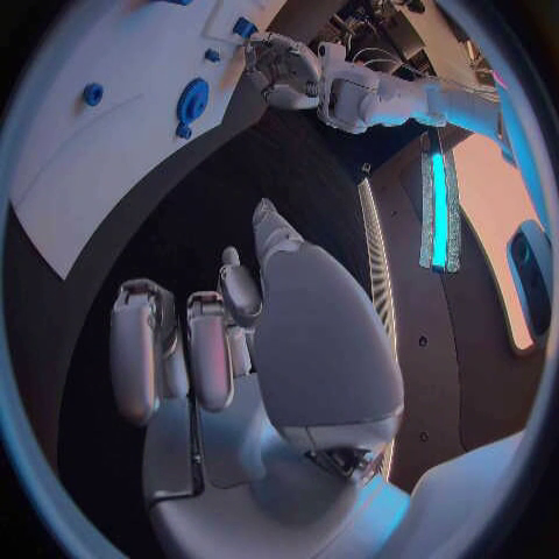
Query: Is pixel (345, 153) nearer to the camera than pixel (407, 313), or the other way round?
Result: pixel (407, 313)
Query: Find the depth of pixel (400, 192). Give it in m. A rough figure will do. Digits only.
Result: 1.6
Query: More than 0.6 metres between the camera and pixel (407, 256)?
Result: Yep
Query: Which of these is closer to the viewer: pixel (403, 287) or pixel (360, 156)?
Result: pixel (403, 287)
Query: Pixel (368, 148): less than 0.8 metres from camera?
Result: Nope
